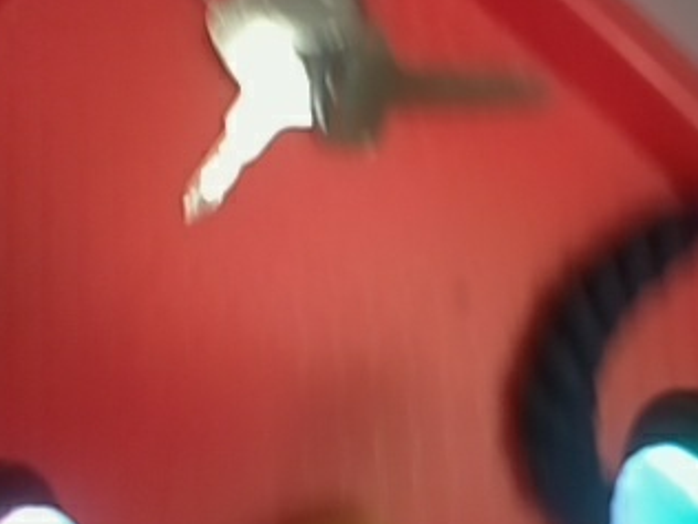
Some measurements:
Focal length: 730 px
Prompt: Please report the distance between the lens and the spot at pixel (x=180, y=452).
Response: ~16.1 centimetres

Prompt: For this image, determine the depth of the spot at pixel (x=685, y=120).
Response: ~17.3 centimetres

Prompt: Is the spot at pixel (x=670, y=206) nearer than 10 centimetres to the camera or not? Answer yes or no.
Response: no

Prompt: depth of the spot at pixel (x=248, y=242)
Response: ~16.8 centimetres

Prompt: Tell me how far into the scene the spot at pixel (x=193, y=21) sits, measured from the camera.
Response: ~17.4 centimetres

Prompt: Is distance camera to the spot at pixel (x=584, y=410) smaller than 6 centimetres? Answer yes or no.
Response: no

Prompt: Estimate the camera's range to the spot at pixel (x=202, y=231).
Response: ~16.8 centimetres

Prompt: How far is the spot at pixel (x=584, y=410) from the spot at pixel (x=670, y=206)?
Response: ~5.6 centimetres

